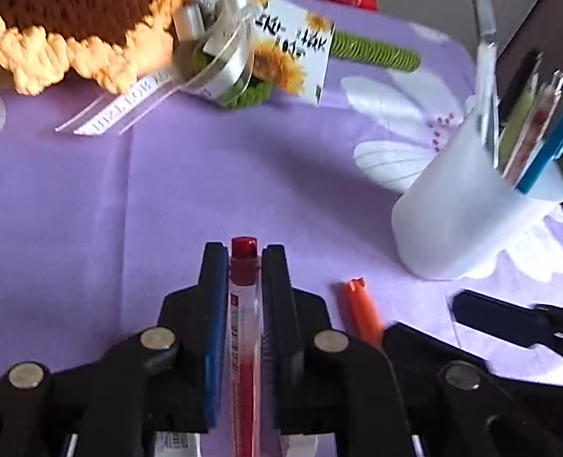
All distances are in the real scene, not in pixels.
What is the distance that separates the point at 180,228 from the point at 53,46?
0.419 feet

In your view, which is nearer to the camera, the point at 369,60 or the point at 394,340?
the point at 394,340

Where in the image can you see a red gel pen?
(246, 391)

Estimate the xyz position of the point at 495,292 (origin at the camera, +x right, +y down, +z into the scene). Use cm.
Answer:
(15.5, 5.2, 28.1)

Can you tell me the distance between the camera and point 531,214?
8.03 inches

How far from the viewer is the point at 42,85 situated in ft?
0.66

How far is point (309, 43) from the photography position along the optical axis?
0.32 m

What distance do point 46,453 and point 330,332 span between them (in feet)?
0.20

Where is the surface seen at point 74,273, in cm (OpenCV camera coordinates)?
(-10.0, 2.5, 19.3)

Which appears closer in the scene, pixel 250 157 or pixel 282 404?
pixel 282 404

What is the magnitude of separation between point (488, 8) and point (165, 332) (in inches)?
8.78

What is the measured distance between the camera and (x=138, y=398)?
0.07 m

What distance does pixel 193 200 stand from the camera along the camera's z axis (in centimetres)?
23.8

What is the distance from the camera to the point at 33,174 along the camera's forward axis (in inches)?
8.22

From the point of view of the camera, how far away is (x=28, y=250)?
18.8cm

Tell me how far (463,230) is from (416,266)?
0.147ft

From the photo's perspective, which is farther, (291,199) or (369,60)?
(369,60)

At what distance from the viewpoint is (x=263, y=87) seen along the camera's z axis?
0.900ft
